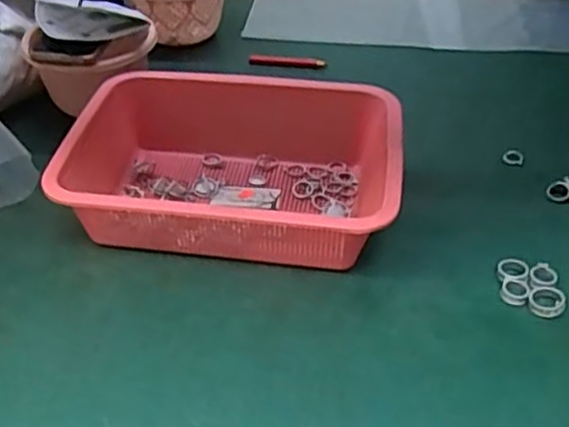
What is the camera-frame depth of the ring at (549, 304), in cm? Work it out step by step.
Opposite edges: (527, 302), (566, 302)
Physical span across the line of sight ≈ 3.3 cm
Span in the image = 566 - 527 = 39 px
Focal length ≈ 690 px
Distance from the camera = focal length × physical span / span in the image = 690 × 3.3 / 39 = 58.4 cm
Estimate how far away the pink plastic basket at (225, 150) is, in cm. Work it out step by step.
Opposite edges: (50, 159), (403, 193)
Physical span across the line of sight ≈ 33.7 cm
Span in the image = √((403 - 50)² + (193 - 159)²) = 355 px
Distance from the camera = focal length × physical span / span in the image = 690 × 33.7 / 355 = 65.5 cm
